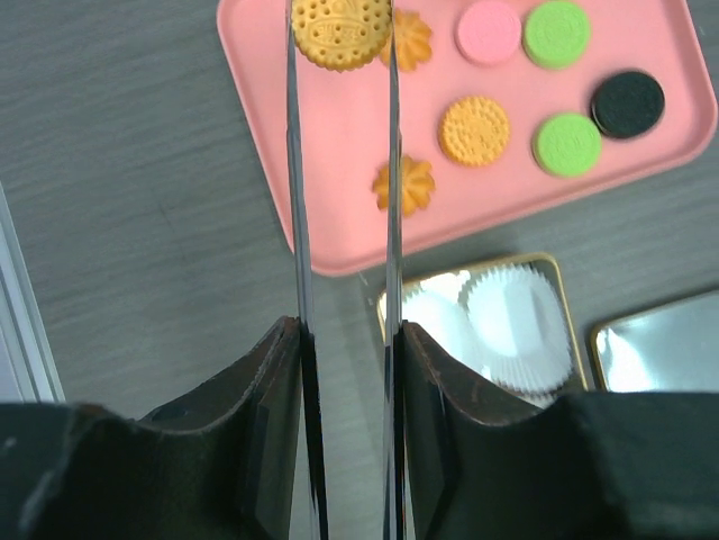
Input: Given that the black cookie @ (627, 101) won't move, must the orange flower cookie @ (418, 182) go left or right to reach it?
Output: Right.
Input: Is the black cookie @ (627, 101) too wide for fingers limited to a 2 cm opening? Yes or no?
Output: Yes.
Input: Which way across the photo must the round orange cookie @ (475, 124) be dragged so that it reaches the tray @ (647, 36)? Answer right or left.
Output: Right.
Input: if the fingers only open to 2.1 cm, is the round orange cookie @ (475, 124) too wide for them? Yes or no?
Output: Yes.
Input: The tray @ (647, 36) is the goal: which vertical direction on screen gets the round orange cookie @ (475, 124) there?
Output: Up.
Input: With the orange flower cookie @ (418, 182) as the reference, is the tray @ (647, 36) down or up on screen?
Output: Up.
